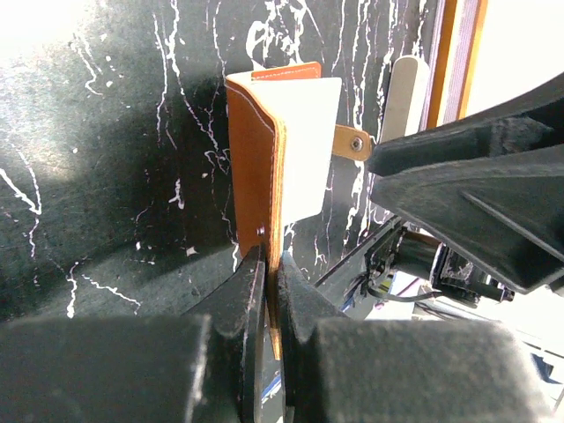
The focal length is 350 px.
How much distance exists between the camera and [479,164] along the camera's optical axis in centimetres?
13.4

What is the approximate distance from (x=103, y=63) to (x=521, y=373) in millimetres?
152

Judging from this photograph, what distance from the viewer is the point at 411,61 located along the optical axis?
0.341 meters

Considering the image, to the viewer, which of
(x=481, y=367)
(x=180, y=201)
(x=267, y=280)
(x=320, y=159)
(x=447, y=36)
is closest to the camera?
(x=481, y=367)

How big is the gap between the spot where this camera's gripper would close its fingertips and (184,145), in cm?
7.2

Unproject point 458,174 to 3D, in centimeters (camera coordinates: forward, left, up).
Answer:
(13.5, -7.2, 1.5)

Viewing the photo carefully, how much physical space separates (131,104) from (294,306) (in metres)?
0.112

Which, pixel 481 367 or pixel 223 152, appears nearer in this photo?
pixel 481 367

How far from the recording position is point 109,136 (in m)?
0.140

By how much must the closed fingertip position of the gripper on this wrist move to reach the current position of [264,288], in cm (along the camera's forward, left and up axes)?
(-3.5, 0.2, -0.6)

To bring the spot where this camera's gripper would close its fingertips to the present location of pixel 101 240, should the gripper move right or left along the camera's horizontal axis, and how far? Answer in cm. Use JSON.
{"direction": "left", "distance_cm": 7.3}

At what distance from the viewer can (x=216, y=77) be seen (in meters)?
0.176

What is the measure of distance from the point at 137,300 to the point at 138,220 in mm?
41

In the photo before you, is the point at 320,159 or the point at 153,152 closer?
the point at 153,152

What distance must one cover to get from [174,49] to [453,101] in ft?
1.700

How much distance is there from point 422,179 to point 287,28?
13.3 cm

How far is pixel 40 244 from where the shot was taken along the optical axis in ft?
0.423

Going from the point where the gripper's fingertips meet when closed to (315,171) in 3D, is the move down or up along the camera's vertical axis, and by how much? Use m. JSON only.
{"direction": "up", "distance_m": 0.043}

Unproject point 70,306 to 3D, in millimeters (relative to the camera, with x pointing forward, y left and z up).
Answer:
(144, 87, -39)

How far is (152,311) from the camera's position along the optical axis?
18.0 centimetres

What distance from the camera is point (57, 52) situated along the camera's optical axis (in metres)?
0.119

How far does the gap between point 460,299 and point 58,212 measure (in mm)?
447

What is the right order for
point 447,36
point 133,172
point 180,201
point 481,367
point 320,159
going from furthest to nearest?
point 447,36
point 320,159
point 180,201
point 133,172
point 481,367

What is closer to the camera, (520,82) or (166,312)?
(166,312)

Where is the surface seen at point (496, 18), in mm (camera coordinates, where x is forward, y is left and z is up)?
(553, -358, 317)

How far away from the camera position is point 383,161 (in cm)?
17.0

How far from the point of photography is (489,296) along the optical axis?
405mm
